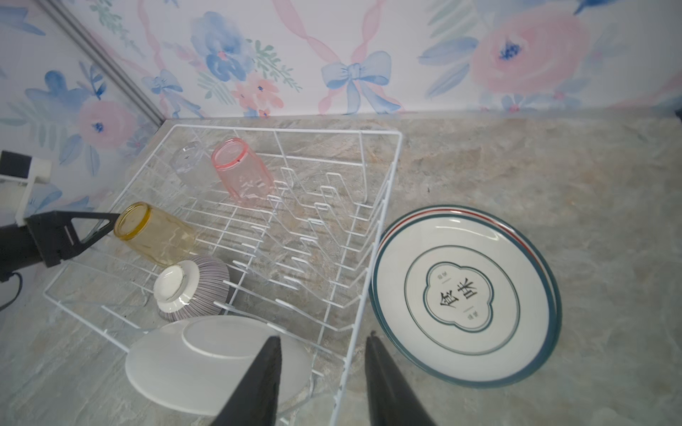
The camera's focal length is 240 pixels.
Which way should the gripper move sideways to back away from the pink tumbler, left or right, from the camera's view?
Answer: right
For someone looking through this camera's viewfinder, is the white plate at x=188, y=362 on their left or right?
Answer: left
With the picture turned half a revolution, where would the pink tumbler lie relative to the gripper, right or left?
Answer: right
